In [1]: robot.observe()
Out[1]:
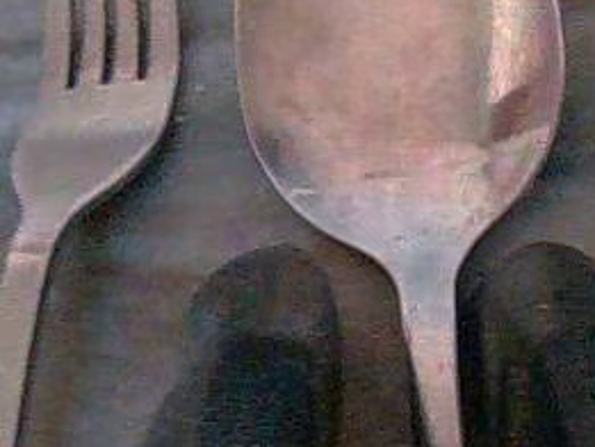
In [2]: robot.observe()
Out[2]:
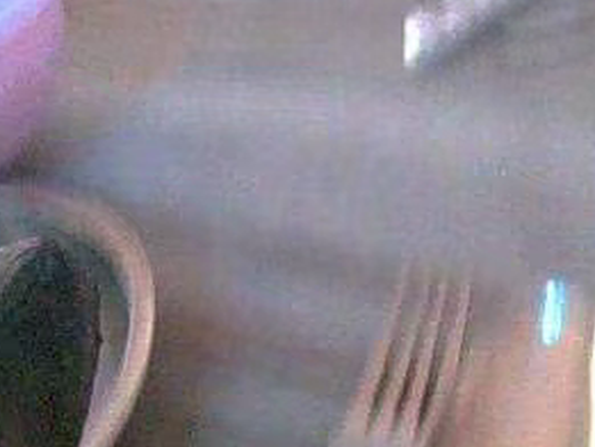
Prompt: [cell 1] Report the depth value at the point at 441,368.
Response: It's roughly 10.0 cm from the lens.

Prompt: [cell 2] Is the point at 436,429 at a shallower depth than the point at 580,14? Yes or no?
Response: yes

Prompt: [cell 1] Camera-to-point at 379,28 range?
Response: Roughly 12.1 cm.

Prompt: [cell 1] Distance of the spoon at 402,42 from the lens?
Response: Looks like 12.0 cm.

